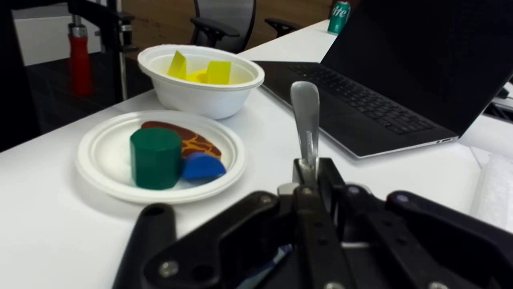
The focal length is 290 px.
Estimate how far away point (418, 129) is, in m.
0.45
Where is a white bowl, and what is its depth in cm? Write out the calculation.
Position in the image: (213, 100)
Opposite edges: (139, 66), (249, 92)
Span in the image = sqrt((249 - 139)^2 + (92 - 66)^2) = 113 px
Actual span ≈ 12.4 cm
Distance from the camera = focal length * actual span / span in the image = 290 * 12.4 / 113 = 31.8 cm
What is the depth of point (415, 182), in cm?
33.7
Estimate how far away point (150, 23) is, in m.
2.41
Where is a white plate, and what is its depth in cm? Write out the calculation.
Position in the image: (104, 147)
Opposite edges: (77, 157), (245, 157)
Span in the image = 245 - 77 = 168 px
Actual span ≈ 14.4 cm
Distance from the camera = focal length * actual span / span in the image = 290 * 14.4 / 168 = 24.9 cm
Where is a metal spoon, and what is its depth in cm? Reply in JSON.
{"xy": [303, 88], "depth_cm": 18.2}
